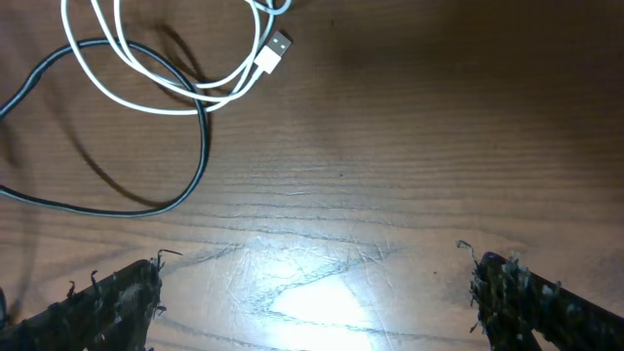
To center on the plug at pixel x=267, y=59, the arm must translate left.
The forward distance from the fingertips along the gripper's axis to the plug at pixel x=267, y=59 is 0.15m.
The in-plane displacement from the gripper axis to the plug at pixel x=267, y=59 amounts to 0.03m left and 0.05m up.
